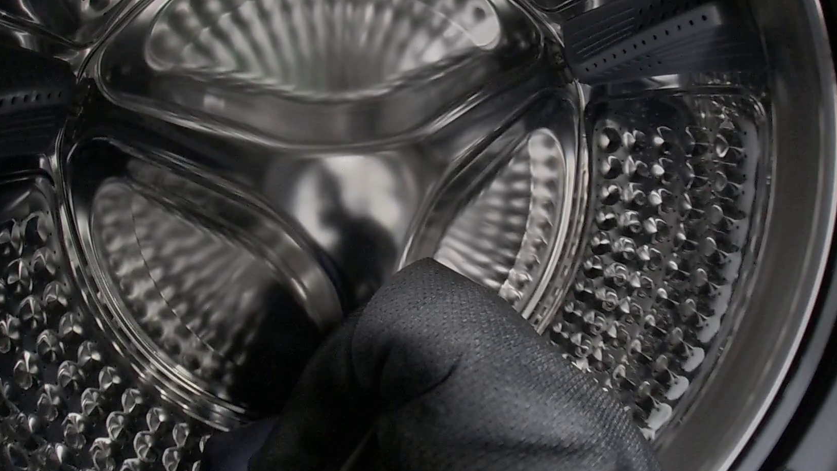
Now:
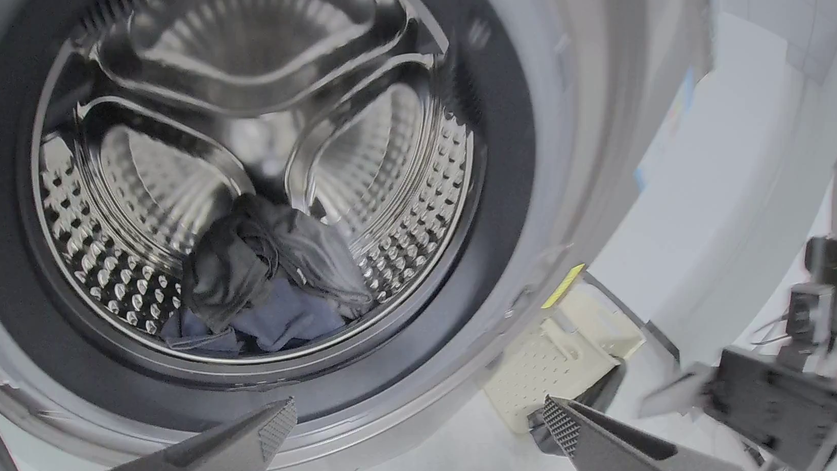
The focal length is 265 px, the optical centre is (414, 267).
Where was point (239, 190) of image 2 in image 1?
[305, 291]
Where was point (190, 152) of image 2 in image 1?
[223, 225]
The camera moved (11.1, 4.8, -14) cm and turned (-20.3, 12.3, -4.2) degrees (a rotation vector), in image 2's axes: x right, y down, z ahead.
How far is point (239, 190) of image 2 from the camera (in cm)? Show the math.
Same point in image 1: (305, 291)
Lens distortion: too large to triangulate
Depth ~ 29.6 cm
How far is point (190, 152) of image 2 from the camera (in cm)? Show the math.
Same point in image 1: (223, 225)
Lens distortion: too large to triangulate
Depth ~ 24.9 cm
